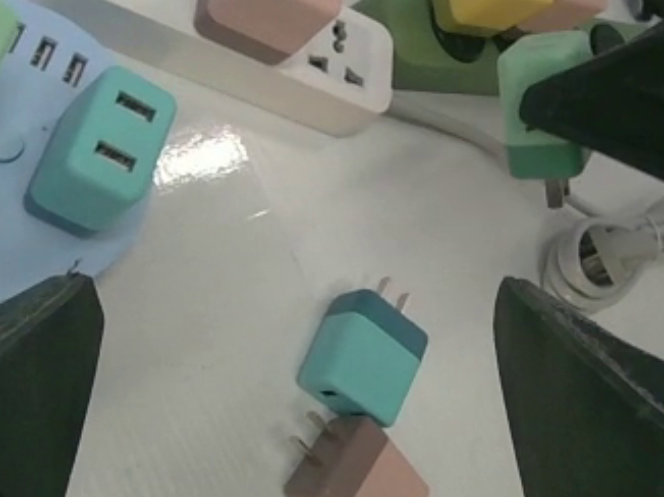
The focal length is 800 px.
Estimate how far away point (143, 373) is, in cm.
29.5
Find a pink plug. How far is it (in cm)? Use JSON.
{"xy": [357, 493], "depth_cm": 30.3}
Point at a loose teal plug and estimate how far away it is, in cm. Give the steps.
Pixel: (363, 351)
Edges: (338, 411), (392, 304)
Span in the image = √((392 - 338)² + (411 - 304)²) = 120 px
Actual span ≈ 4.9 cm
Depth = focal length × actual span / span in the image = 800 × 4.9 / 120 = 32.7 cm
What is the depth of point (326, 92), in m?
0.343
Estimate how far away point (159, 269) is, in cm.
30.9
